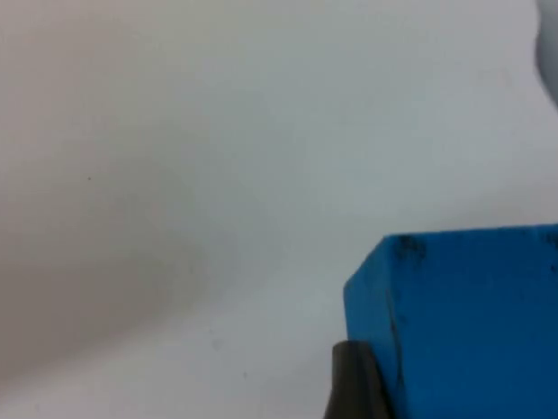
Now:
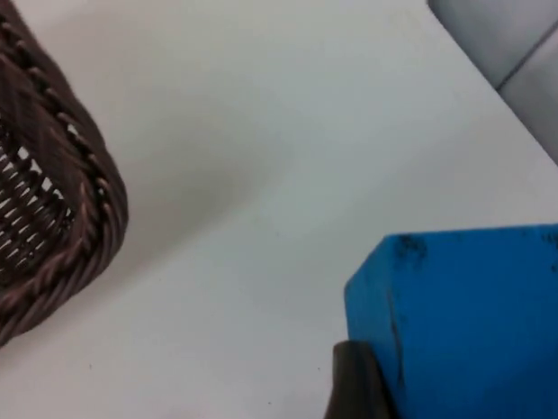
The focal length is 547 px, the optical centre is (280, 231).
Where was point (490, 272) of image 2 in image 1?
moved
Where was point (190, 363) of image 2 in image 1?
out of view
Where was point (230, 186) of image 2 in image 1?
[182, 269]
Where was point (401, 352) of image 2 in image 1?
on the gripper
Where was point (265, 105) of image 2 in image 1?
[265, 158]
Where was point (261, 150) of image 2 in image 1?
[244, 224]
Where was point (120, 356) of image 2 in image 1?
out of view
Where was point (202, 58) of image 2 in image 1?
[189, 71]
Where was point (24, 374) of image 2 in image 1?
out of view
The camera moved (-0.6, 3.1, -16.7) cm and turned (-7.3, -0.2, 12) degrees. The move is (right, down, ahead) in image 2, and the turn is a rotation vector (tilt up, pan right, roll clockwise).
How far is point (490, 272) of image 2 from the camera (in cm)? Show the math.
Match in image 1: it moved, so can't triangulate
Estimated depth: about 9.9 cm
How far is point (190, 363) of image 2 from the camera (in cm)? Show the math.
Match in image 1: out of view, so can't triangulate
Estimated depth: about 40.3 cm
